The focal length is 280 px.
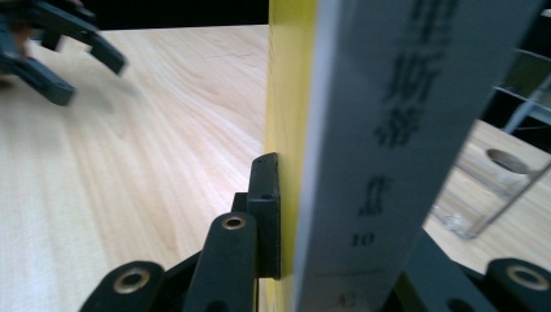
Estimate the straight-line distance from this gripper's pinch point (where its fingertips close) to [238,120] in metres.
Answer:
0.229

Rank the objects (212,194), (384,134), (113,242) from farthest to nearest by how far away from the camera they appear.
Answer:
(212,194)
(113,242)
(384,134)

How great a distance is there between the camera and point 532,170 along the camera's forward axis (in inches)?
13.61

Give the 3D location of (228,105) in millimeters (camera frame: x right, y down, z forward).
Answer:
(-58, -63, 352)

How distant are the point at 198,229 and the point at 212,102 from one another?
0.191m

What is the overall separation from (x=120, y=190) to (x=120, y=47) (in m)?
0.311

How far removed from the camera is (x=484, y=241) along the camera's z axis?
0.803 ft

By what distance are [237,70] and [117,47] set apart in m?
0.189

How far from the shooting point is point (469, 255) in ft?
0.754

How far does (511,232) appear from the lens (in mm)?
258

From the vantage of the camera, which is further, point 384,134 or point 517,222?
point 517,222

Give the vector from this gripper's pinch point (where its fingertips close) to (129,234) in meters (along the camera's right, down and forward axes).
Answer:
(-0.111, 0.047, 0.085)

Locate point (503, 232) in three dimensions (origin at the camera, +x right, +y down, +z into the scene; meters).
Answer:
(0.211, 0.069, 0.257)

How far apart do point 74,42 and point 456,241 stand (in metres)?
0.552

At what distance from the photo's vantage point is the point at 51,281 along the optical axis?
0.167m

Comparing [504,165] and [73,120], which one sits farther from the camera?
[504,165]

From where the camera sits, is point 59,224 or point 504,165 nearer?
point 59,224

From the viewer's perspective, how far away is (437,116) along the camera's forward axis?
36 mm

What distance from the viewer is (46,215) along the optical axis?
0.199 metres

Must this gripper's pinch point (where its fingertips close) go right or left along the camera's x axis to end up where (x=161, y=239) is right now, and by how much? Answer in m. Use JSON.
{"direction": "left", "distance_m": 0.088}

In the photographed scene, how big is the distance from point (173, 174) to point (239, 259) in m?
0.204

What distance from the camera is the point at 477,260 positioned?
22.7cm

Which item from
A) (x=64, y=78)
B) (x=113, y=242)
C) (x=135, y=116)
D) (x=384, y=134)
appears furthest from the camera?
(x=64, y=78)

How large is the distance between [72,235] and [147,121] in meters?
0.145

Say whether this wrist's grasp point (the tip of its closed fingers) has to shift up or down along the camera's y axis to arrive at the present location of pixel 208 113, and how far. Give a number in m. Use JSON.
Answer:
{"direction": "up", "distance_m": 0.059}

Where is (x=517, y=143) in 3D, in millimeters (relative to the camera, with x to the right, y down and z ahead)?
(346, -19, 397)

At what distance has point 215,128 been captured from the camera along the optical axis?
311 mm
